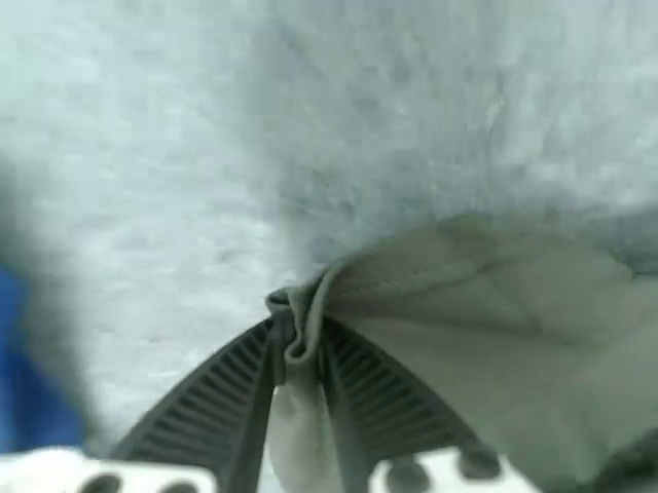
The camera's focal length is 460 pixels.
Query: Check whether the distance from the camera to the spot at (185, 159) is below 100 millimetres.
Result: no
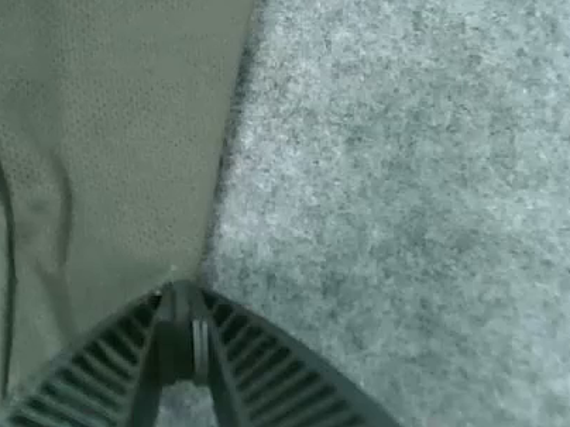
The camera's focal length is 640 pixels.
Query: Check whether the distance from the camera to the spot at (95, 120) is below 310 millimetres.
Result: yes
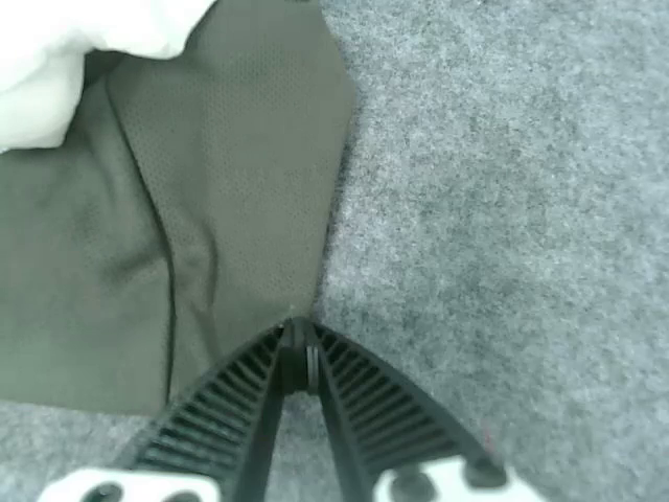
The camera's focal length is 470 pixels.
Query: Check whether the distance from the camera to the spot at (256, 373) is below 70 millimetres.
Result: no
